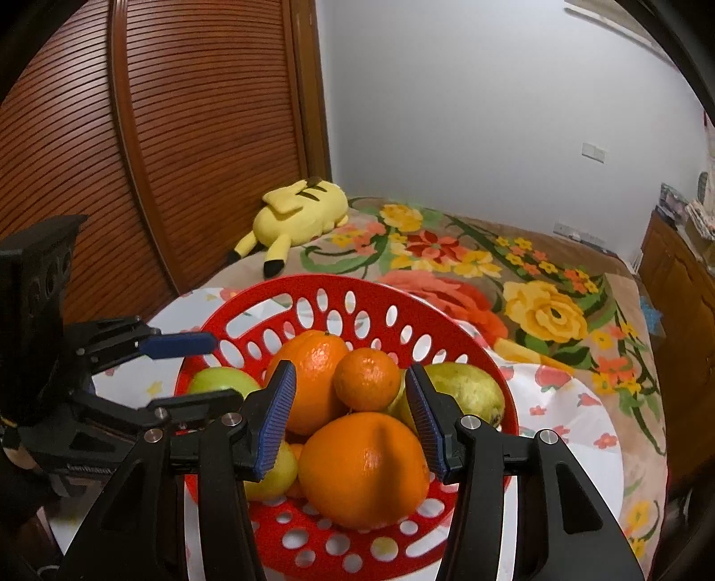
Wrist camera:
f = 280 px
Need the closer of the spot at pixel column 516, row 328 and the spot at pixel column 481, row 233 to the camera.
the spot at pixel column 516, row 328
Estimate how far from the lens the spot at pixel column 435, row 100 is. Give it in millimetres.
approx. 1400 millimetres
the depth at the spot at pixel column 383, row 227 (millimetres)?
approx. 1095 millimetres
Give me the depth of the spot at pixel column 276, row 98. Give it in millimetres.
approx. 828 millimetres
